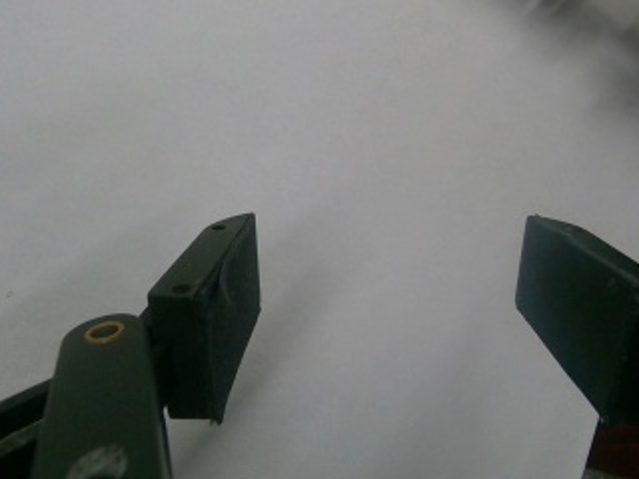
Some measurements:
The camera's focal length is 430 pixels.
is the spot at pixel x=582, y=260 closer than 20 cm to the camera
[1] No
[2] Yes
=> [2] Yes
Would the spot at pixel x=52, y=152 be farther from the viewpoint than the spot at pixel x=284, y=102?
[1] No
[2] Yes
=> [1] No
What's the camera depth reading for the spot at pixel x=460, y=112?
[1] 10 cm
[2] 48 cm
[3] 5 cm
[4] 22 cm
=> [4] 22 cm
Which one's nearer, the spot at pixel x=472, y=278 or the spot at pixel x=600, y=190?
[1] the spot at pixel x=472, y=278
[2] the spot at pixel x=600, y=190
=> [1] the spot at pixel x=472, y=278
